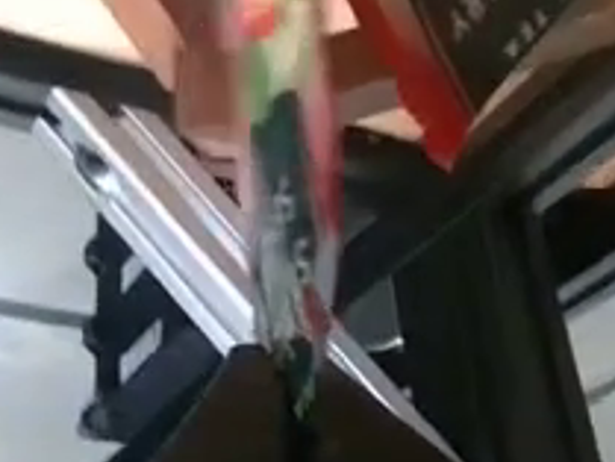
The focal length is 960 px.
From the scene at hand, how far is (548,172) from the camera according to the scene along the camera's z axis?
0.820 ft

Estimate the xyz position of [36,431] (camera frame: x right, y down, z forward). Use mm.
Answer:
(-793, 584, 2707)

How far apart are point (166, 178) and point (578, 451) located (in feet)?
0.376

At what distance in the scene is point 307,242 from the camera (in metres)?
0.092

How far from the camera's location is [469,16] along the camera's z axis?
0.116 m

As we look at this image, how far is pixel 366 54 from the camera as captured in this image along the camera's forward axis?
0.139m

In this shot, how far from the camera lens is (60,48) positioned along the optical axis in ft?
0.717

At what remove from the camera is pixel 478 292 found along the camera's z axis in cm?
24.6

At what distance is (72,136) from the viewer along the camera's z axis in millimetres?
228

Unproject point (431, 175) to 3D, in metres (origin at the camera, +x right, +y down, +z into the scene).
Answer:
(0.033, -0.016, 0.270)

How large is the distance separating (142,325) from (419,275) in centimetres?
17.7

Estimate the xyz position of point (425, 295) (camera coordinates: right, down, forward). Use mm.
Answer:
(30, 17, 252)

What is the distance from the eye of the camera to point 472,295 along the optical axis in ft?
0.809

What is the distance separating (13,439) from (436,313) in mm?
2738

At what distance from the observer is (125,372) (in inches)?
16.41
